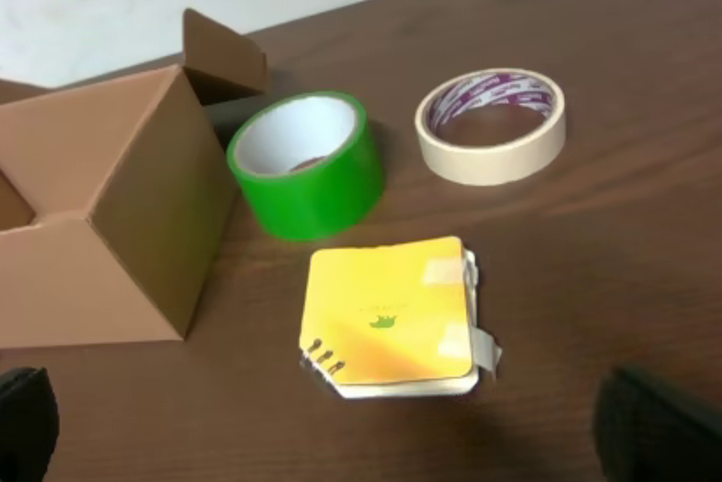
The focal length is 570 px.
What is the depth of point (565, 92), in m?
0.376
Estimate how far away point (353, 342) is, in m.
0.265
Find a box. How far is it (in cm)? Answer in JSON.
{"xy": [32, 239], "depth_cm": 26.4}
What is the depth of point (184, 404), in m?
0.282
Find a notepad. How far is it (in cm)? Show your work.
Pixel: (393, 342)
Edges: (302, 330), (474, 313)
Apparent span = √((474 − 302)² + (330 − 313)²) = 173 px
True span ≈ 8.2 cm
Distance from the camera = focal length × true span / apparent span = 570 × 8.2 / 173 = 27.0 cm
